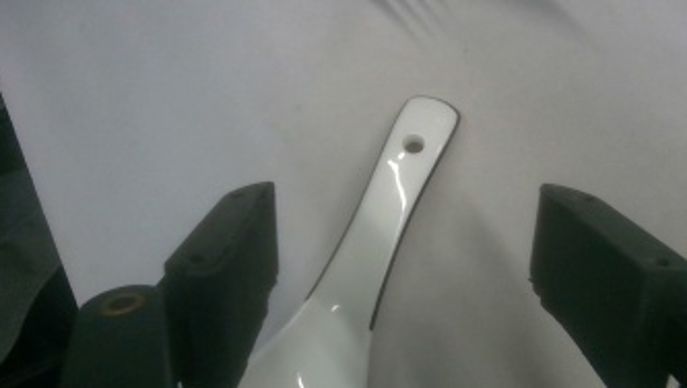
- What's the distance between the spot at (568,205) and the spot at (316,384), in inches? No need to be exact. Just the number.
= 3
- How far from the camera would you say the spot at (456,374) is, in inches? No need to be exact. Just the number.
= 5
- Locate the white ceramic spoon with one point. (Use "null" if it's out of view.)
= (388,234)
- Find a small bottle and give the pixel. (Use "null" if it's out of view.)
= null
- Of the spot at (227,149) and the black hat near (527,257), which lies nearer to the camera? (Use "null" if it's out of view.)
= null
